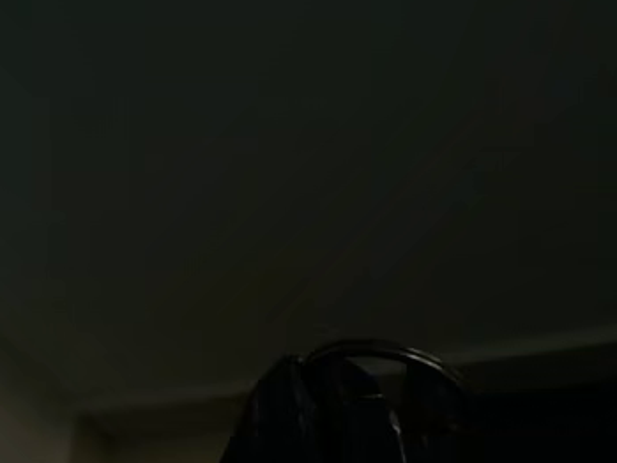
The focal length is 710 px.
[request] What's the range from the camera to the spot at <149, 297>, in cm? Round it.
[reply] It's roughly 69 cm from the lens.
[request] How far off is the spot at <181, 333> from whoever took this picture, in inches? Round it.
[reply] It's about 29 in away.
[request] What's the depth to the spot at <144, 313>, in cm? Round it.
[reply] Approximately 71 cm.
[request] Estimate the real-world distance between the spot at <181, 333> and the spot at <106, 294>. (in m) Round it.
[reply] Just about 0.09 m.
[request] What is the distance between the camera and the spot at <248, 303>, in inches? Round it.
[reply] Approximately 28 in.
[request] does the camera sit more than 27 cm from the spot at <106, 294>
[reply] yes
